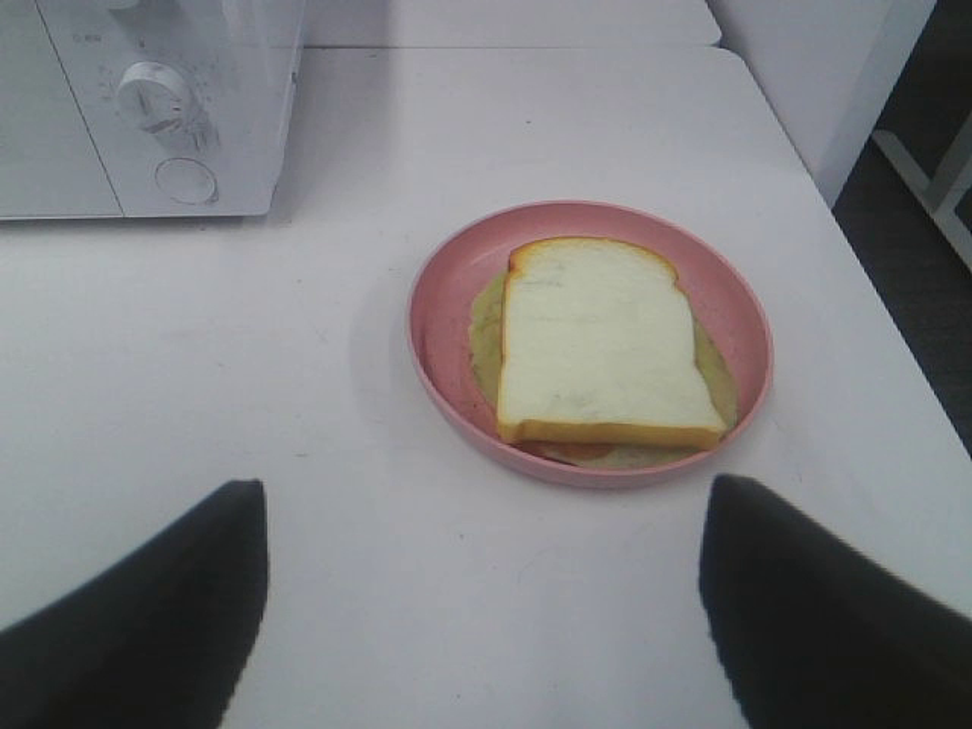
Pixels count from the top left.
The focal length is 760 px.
- Current distance from fingertips to the shallow round pink plate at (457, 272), in centimeters? Answer in a sentence.
- It's 36.8 cm.
- Find the left/right offset of the round button at (184, 178) relative to the tips of the gripper. (Unit: centimeters) Answer in a sentence.
- I'd say 18.0 cm left.
